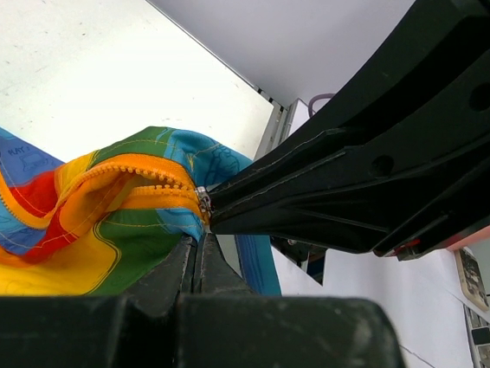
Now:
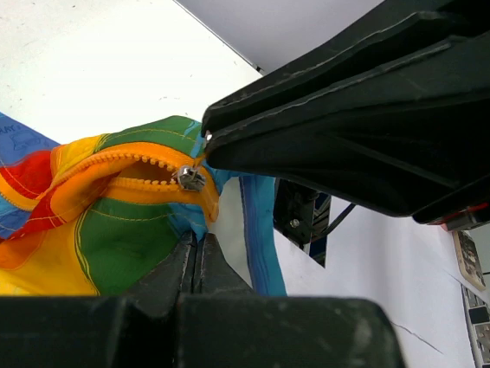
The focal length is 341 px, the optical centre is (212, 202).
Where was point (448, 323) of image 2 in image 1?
[449, 343]
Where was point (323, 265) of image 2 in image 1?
[320, 282]
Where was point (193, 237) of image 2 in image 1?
moved
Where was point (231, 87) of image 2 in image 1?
[233, 108]
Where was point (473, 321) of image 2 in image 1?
[475, 342]
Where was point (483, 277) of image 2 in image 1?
[486, 298]
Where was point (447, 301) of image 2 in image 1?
[448, 321]
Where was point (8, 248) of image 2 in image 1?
[19, 261]
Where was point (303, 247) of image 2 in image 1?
[300, 264]
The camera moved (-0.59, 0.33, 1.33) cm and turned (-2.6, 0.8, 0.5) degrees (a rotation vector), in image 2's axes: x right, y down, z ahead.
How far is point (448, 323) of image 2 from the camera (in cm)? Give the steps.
Same point in image 1: (449, 343)
Lens distortion: small
Corrected for the turn = (449, 343) rotated by (2.6, -0.8, -0.5) degrees = (439, 322)
Shift in x = 439 − 448 = -9 px, too small to triangulate
Depth by eye ≈ 59.7 cm
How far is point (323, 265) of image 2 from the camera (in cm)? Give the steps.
Same point in image 1: (320, 282)
Lens distortion: small
Corrected for the turn = (320, 282) rotated by (2.6, -0.8, -0.5) degrees = (314, 265)
Shift in x = 314 − 323 = -9 px, too small to triangulate
Depth by eye ≈ 47.5 cm
